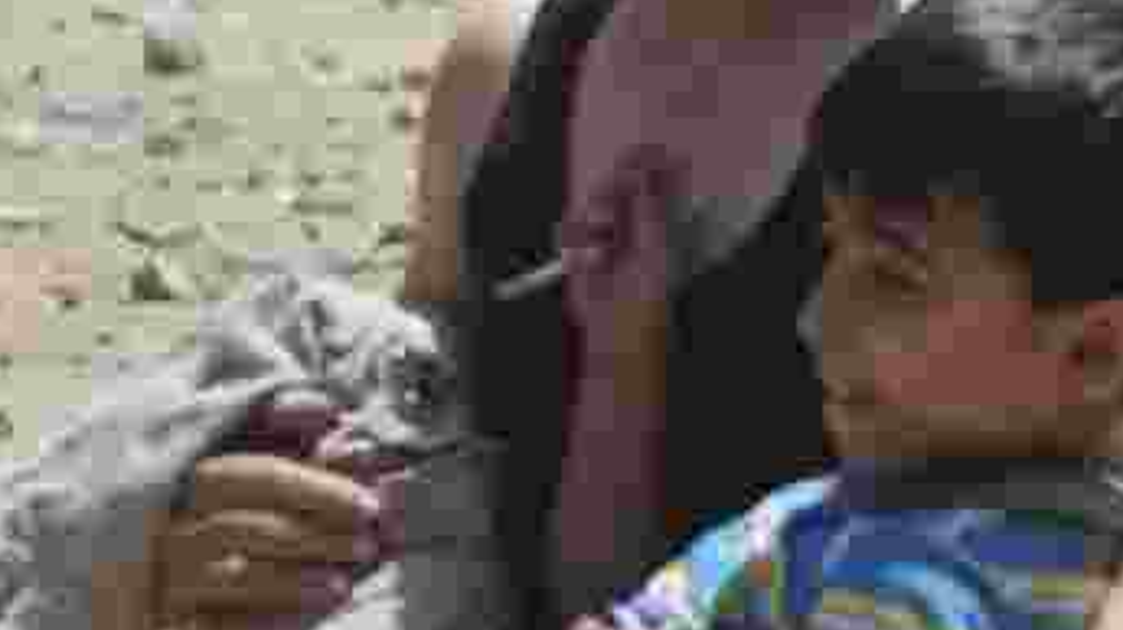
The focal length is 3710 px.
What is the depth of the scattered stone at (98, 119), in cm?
842.2
